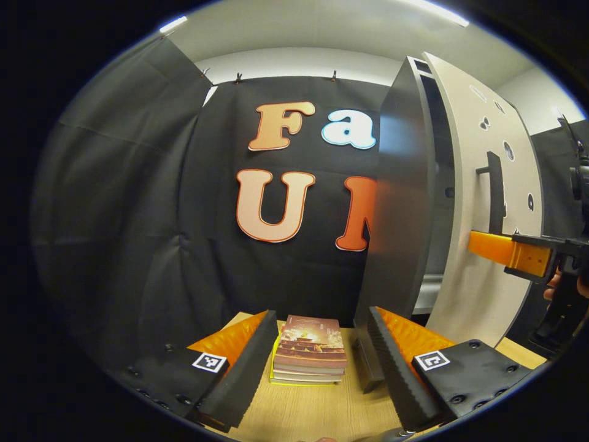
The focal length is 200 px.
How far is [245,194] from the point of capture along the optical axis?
77.4 centimetres

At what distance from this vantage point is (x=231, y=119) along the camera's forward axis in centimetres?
81.5

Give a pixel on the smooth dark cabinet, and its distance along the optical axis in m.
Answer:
(401, 202), 0.354 m

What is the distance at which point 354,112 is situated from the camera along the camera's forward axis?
0.720 m

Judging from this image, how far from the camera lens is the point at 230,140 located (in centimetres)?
81.0

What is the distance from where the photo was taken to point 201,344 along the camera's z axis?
0.084 meters

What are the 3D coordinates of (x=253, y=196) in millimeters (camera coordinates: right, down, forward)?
(-167, -110, 768)

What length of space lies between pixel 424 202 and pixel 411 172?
0.092 m

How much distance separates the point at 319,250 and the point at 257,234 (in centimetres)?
24.8

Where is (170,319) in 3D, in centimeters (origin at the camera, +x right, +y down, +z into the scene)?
(-58.2, 48.8, 64.6)

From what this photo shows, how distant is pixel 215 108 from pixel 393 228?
103.6 centimetres

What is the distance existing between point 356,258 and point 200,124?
1.020 metres

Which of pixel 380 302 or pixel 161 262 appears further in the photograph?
pixel 161 262

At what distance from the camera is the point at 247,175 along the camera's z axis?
30.55 inches

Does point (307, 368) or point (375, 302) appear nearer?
point (307, 368)

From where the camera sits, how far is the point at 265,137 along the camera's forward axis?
0.775 meters

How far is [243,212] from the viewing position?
30.42 inches

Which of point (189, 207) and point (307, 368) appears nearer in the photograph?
point (307, 368)

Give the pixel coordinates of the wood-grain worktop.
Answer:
(321, 411)
